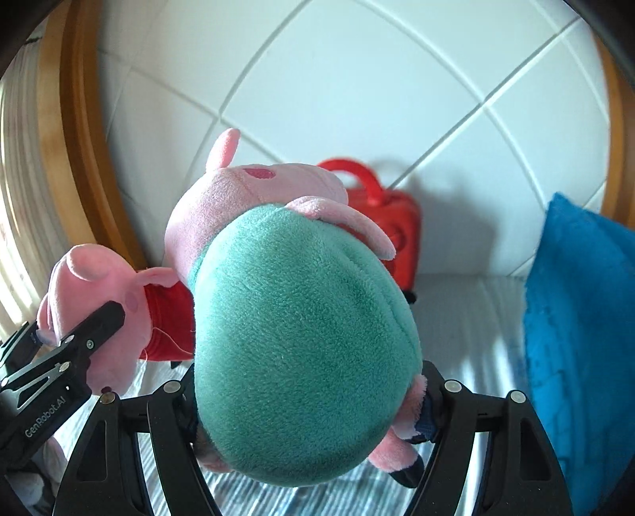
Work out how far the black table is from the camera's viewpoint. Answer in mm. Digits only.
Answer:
not in frame
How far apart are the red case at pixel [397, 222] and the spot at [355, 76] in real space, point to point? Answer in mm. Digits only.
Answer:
294
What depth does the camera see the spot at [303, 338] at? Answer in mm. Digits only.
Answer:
60
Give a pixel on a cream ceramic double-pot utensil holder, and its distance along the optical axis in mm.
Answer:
not in this picture
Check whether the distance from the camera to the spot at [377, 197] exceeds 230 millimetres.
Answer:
yep
